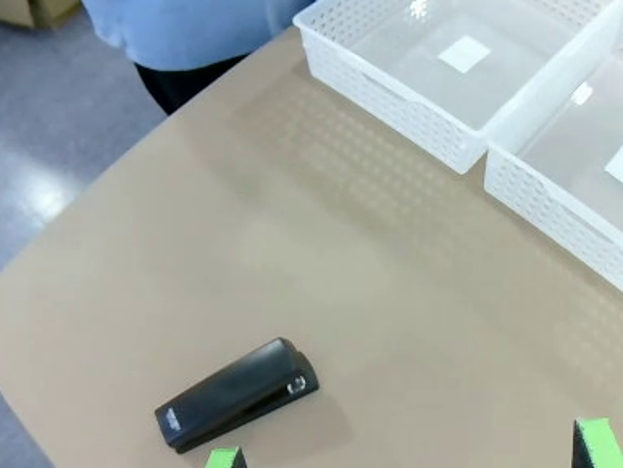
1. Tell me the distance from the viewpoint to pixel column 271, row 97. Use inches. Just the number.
22.9
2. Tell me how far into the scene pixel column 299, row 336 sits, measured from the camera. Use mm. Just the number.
458
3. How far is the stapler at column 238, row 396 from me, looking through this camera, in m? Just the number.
0.388
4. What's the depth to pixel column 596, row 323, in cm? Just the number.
44.4
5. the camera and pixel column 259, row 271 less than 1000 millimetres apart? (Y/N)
Y
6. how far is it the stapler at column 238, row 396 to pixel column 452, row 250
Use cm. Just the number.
21.8
